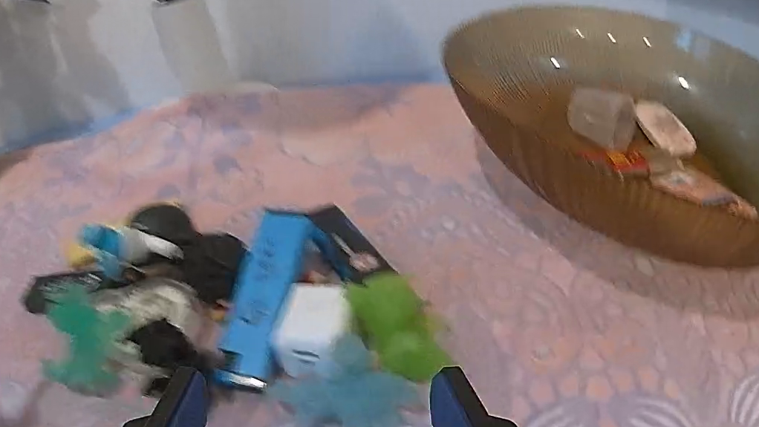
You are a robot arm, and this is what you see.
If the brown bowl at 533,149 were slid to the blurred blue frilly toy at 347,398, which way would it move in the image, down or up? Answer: down
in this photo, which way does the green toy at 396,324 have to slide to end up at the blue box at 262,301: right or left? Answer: left
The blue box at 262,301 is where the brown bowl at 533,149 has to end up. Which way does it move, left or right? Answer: left
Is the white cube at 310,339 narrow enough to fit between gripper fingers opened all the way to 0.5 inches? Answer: no
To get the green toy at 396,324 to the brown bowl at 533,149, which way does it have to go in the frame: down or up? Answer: up
